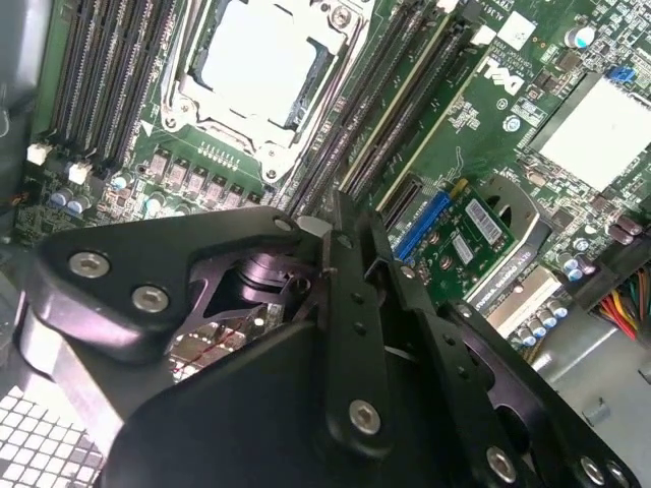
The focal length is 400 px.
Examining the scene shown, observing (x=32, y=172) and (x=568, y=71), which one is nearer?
(x=568, y=71)

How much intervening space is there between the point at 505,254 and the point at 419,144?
59 millimetres

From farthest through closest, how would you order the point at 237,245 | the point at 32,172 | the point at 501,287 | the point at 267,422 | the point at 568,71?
the point at 32,172 → the point at 568,71 → the point at 501,287 → the point at 237,245 → the point at 267,422

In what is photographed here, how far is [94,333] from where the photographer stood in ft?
0.215

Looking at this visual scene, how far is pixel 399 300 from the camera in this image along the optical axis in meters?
0.112

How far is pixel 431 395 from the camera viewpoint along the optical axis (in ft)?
0.266

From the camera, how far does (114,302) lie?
2.59 inches

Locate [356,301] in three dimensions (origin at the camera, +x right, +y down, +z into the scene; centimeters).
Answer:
(0.8, 1.4, 9.7)

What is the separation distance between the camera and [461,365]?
0.088 m

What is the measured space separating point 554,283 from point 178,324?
0.225 meters

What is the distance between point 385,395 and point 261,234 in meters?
0.054

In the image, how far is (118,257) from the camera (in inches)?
2.94

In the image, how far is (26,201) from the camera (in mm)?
224

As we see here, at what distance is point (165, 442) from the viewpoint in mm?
53

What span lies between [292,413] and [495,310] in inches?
8.71

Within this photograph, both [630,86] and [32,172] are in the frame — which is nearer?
[630,86]

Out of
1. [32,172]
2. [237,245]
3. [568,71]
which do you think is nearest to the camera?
[237,245]

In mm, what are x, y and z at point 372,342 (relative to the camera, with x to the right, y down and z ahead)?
(10, 21, 82)

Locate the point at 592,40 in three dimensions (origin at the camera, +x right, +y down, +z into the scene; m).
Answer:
(0.121, -0.091, 0.180)

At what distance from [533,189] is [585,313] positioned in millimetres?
93

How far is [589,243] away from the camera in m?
0.233

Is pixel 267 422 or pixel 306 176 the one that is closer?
pixel 267 422

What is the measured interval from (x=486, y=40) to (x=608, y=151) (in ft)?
0.288
